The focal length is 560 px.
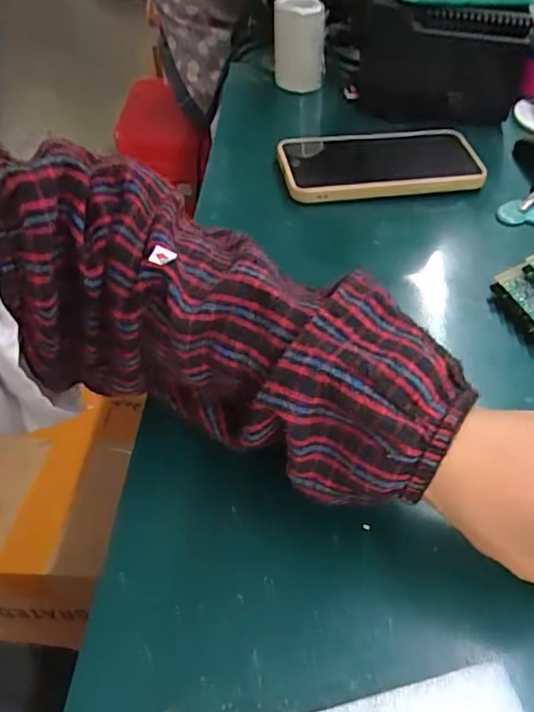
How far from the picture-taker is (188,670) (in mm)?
220

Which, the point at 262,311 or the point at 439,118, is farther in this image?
the point at 439,118

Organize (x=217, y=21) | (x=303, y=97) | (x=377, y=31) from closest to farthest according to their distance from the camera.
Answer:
(x=377, y=31), (x=303, y=97), (x=217, y=21)

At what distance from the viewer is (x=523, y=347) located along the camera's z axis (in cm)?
36.7

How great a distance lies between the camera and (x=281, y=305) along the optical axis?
9.84 inches

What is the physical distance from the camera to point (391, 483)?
21.9 cm

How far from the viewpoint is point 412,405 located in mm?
215

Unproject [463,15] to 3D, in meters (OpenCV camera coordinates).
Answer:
(0.169, -0.273, 0.507)

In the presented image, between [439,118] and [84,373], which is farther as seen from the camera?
[439,118]

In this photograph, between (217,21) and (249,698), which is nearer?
(249,698)

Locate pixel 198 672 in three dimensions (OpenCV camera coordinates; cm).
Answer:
(-2.9, 13.4, 21.9)

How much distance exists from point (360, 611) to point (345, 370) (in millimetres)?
114

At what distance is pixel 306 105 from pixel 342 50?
8.3 cm

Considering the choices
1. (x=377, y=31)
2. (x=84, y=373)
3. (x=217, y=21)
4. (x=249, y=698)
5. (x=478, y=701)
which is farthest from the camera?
(x=217, y=21)

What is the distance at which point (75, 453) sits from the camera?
704 mm

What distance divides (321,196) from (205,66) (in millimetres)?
728

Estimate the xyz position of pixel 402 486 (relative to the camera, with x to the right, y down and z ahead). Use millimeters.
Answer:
(56, 55, 219)

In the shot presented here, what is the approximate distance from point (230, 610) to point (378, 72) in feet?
1.705

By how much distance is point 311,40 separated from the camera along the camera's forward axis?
56.0cm

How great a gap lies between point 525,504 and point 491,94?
0.492 m

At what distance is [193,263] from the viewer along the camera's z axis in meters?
0.271

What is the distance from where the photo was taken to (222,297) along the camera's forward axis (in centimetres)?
25.5

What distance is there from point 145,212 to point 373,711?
0.775ft
